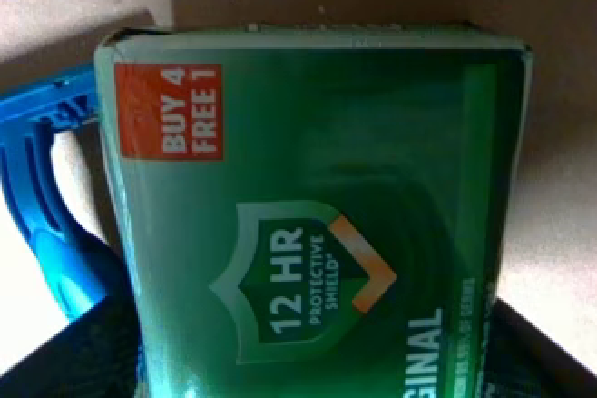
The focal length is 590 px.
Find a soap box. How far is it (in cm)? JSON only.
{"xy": [311, 146], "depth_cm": 6.8}
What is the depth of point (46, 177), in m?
0.097
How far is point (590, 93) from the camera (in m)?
0.100
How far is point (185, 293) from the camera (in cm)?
7.3
